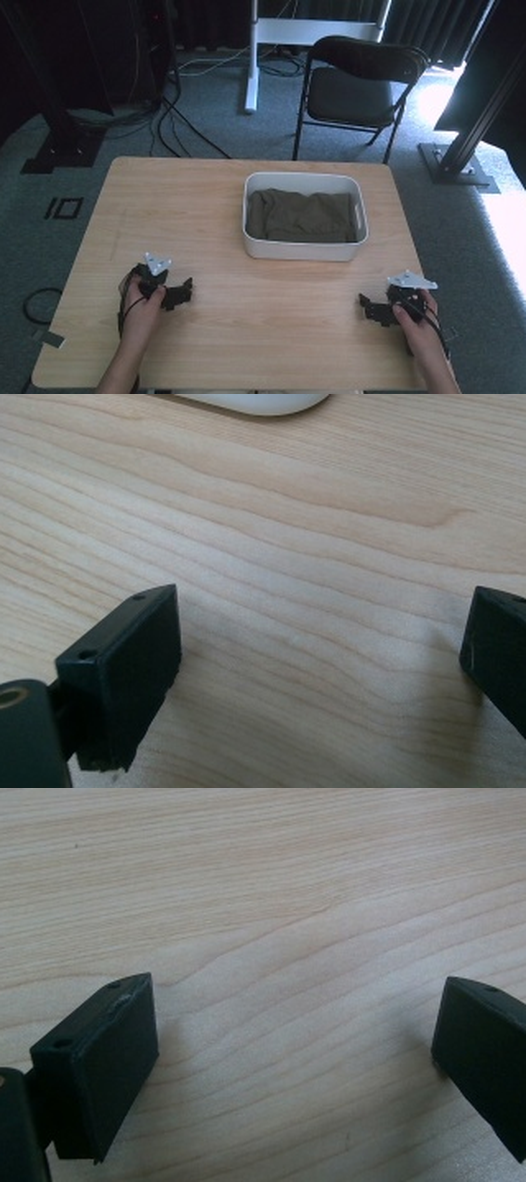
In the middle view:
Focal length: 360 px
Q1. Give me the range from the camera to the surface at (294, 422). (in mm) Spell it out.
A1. one hundred forty-eight millimetres

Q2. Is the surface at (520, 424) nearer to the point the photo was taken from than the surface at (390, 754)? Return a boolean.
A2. false

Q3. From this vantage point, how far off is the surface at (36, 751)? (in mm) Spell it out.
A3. fifty-two millimetres

